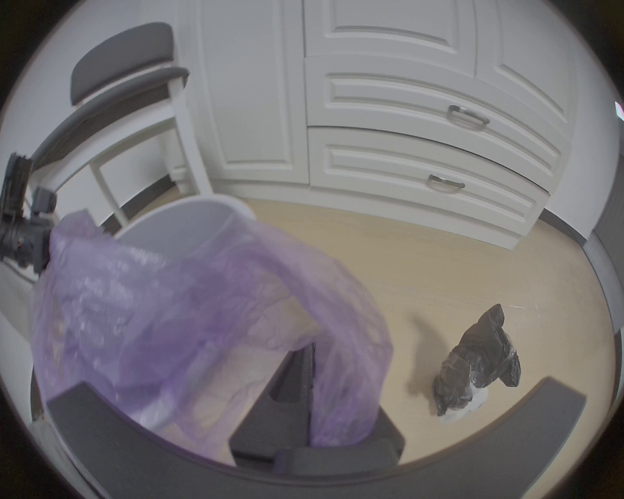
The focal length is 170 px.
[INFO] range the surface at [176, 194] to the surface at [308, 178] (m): 0.828
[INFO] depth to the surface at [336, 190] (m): 0.518
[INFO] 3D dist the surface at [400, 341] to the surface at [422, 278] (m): 0.171
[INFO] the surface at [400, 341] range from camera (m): 0.265
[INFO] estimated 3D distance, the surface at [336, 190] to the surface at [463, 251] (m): 0.448
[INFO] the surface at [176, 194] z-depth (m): 0.787
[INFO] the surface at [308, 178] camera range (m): 0.510
